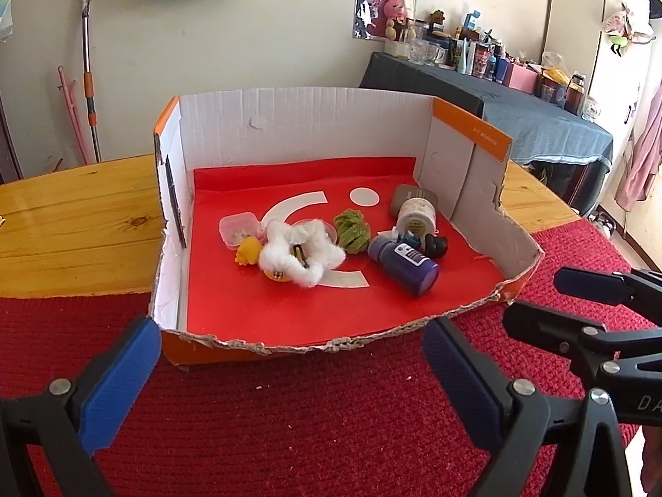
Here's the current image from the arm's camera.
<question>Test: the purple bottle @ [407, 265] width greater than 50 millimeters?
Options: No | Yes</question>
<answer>No</answer>
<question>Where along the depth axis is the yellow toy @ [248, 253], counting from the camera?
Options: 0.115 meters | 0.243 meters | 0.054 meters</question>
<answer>0.243 meters</answer>
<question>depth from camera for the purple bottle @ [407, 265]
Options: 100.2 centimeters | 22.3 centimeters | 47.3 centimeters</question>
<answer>22.3 centimeters</answer>
